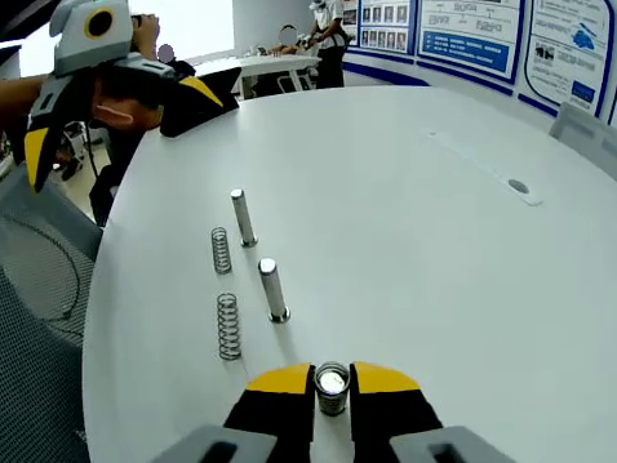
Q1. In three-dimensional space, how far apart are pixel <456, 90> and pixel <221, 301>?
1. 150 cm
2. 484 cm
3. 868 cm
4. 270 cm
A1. 4.

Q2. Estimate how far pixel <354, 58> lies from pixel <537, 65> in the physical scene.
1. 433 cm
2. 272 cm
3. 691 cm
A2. 2.

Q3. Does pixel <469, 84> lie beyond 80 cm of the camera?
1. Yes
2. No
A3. 1.

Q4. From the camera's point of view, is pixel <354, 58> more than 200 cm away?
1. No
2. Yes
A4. 2.

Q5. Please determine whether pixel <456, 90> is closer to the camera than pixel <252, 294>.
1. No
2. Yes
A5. 1.

